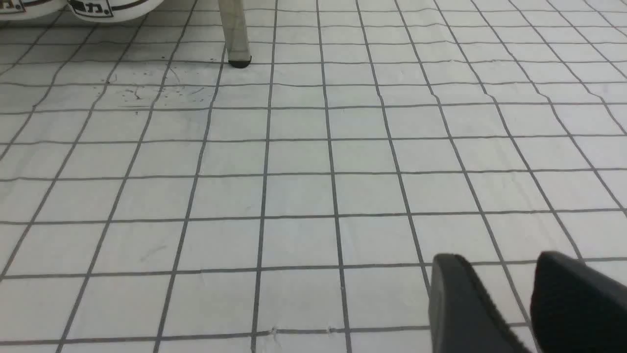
From the camera's point of view, is the shelf leg located at (x=235, y=34) or point (x=340, y=27) farther away?
Answer: The more distant is point (x=340, y=27).
What's the depth to point (x=63, y=55)?
Answer: That's 16.9 in.
what is distance of point (x=551, y=73) to the camera
Answer: Approximately 16.4 in.
Point (x=299, y=242) and point (x=0, y=151): which of them is farther from the lens?
Answer: Point (x=0, y=151), it's more distant.
Depth to point (x=102, y=306), please.
Answer: Its depth is about 9.4 in.
If I'm looking through this camera, how far away is point (x=4, y=47)?
Answer: About 17.4 in.
Between the shelf leg located at (x=235, y=34) and point (x=4, y=47), what's the distance?
Answer: Around 9.6 in.
